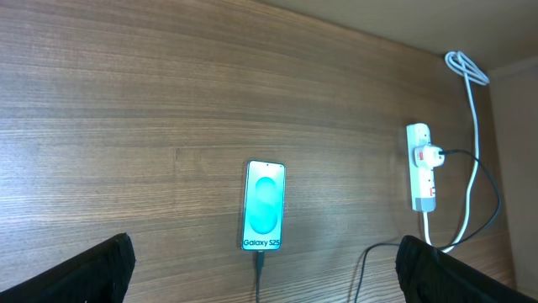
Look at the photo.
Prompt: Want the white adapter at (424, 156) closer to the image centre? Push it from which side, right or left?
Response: right

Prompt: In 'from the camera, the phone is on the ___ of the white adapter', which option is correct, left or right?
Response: left

